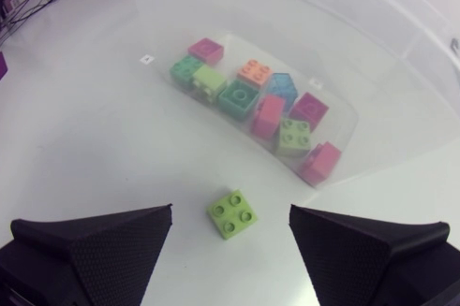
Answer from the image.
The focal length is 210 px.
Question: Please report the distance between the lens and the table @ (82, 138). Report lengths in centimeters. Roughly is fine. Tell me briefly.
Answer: The table @ (82, 138) has a depth from the camera of 20 cm.

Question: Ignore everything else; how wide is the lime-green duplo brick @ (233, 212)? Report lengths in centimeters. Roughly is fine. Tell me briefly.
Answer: Width-wise, the lime-green duplo brick @ (233, 212) comes in at 3 cm.

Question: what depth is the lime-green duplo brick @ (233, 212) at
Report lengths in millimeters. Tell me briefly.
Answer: Along the camera's viewing axis, the lime-green duplo brick @ (233, 212) is 169 mm out.

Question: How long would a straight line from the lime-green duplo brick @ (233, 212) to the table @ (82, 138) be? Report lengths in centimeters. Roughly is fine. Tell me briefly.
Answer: The estimated distance from the table @ (82, 138) to the lime-green duplo brick @ (233, 212) is 19 cm.

